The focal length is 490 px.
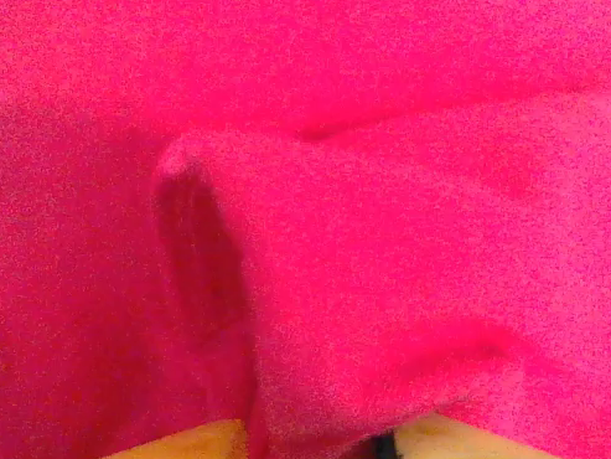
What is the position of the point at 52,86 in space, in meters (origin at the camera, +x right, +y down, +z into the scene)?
(-0.049, -0.028, 0.095)

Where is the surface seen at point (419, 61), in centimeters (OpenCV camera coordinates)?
(2.7, -4.0, 11.8)

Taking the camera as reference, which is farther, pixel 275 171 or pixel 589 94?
pixel 589 94

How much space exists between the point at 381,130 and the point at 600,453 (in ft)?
0.361

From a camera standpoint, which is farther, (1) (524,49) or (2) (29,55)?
(1) (524,49)

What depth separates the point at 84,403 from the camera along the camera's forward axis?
107 mm

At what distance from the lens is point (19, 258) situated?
0.325 ft

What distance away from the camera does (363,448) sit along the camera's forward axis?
87 mm

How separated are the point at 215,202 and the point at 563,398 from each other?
0.102 meters

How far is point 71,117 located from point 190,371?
0.060 metres

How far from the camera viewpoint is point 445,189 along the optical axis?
106mm

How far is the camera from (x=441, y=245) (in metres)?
0.102

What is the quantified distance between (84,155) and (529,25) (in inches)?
4.36

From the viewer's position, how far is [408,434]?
0.251 feet

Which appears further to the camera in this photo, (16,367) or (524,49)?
(524,49)

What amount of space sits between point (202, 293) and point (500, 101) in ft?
0.282

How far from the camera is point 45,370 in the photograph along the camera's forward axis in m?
0.104

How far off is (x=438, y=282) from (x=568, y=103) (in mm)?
62

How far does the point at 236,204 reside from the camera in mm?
97

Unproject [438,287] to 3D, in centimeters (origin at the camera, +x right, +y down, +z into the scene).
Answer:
(2.7, 1.2, 9.9)

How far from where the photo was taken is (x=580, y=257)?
11.9 centimetres
